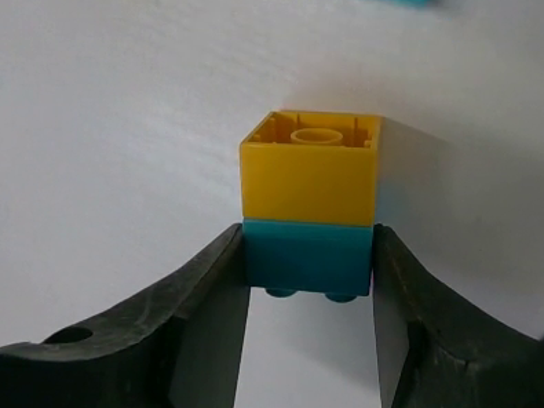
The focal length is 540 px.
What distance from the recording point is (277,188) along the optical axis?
125 millimetres

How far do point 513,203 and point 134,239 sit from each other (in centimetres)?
12.2

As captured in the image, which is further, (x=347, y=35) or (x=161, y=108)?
(x=161, y=108)

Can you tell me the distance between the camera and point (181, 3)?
15.2 cm

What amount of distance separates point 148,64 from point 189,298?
3.64 inches

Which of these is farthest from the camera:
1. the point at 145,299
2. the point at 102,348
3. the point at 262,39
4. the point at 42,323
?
the point at 42,323

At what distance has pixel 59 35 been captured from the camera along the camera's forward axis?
0.170m

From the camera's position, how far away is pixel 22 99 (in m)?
0.184

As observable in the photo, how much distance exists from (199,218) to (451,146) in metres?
0.083

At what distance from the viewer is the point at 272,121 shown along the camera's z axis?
0.143m

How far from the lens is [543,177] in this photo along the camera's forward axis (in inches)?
5.36

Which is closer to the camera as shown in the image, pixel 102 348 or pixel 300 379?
pixel 102 348

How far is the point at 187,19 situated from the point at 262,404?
0.134 metres

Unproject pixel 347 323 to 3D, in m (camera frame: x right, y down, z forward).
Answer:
(0.024, 0.038, 0.174)

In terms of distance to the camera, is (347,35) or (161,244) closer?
(347,35)

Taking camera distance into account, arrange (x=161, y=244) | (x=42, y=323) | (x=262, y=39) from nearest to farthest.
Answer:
(x=262, y=39)
(x=161, y=244)
(x=42, y=323)

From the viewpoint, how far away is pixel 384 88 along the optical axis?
0.465 ft

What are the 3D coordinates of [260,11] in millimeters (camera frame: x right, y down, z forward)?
(-3, -52, 146)

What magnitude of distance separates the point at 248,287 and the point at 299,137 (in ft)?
0.131

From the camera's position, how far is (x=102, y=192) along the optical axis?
18.7 cm

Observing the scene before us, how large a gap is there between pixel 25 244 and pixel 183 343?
0.147m

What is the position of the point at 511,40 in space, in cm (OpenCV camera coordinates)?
(5.9, -4.0, 12.6)

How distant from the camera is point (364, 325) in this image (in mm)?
173
